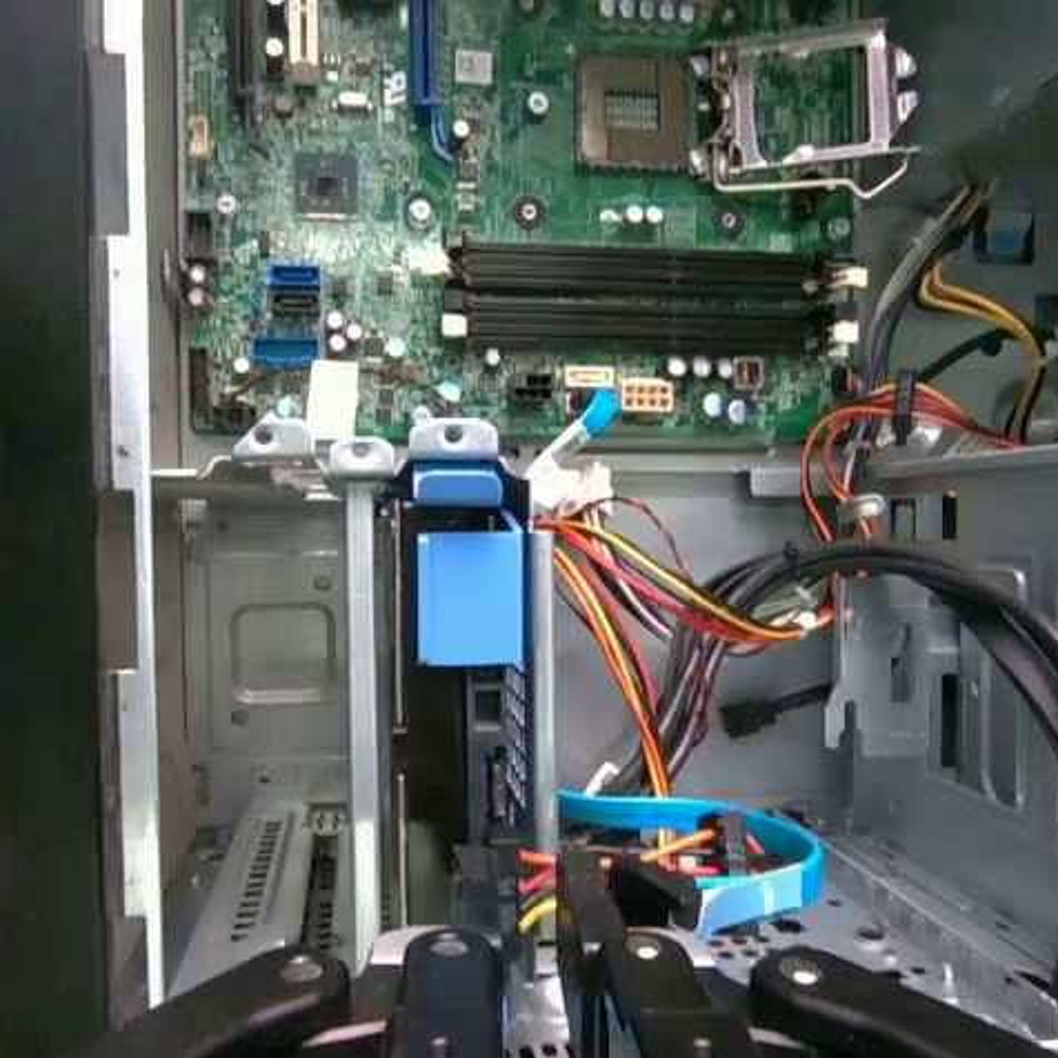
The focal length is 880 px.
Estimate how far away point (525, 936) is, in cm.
17.6
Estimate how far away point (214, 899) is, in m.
0.238
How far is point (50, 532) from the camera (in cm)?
14.7
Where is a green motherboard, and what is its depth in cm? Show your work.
Position in the image: (447, 212)
Opposite edges: (183, 224), (852, 224)
Apparent size = 852 - 183 = 669 px
Actual size ≈ 24.1 cm
Depth = focal length · actual size / apparent size = 880 · 24.1 / 669 = 31.7 cm
